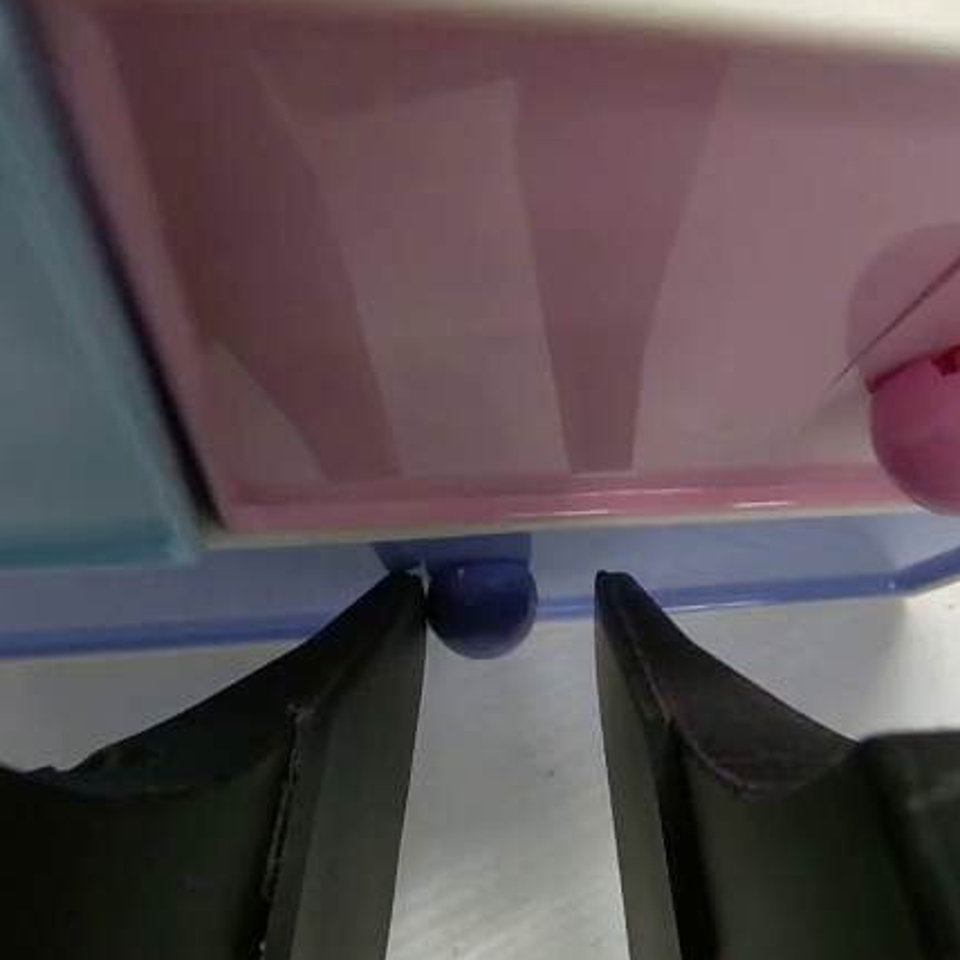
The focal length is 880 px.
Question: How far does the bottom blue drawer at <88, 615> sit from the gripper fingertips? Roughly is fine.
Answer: approximately 7 cm

